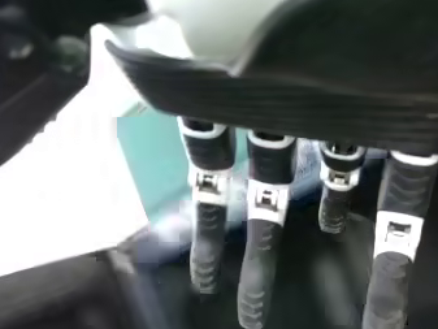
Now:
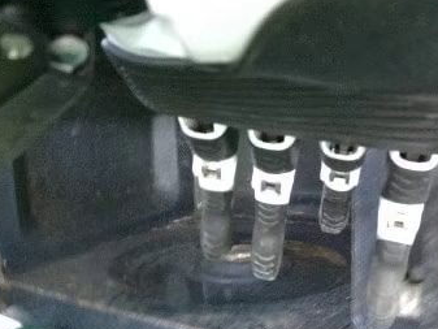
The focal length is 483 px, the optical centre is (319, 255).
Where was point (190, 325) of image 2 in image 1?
out of view
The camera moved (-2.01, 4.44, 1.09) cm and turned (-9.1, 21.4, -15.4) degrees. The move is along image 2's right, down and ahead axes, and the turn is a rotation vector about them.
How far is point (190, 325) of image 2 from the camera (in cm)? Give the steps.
Same point in image 1: out of view, so can't triangulate
Estimated depth ≈ 26.4 cm
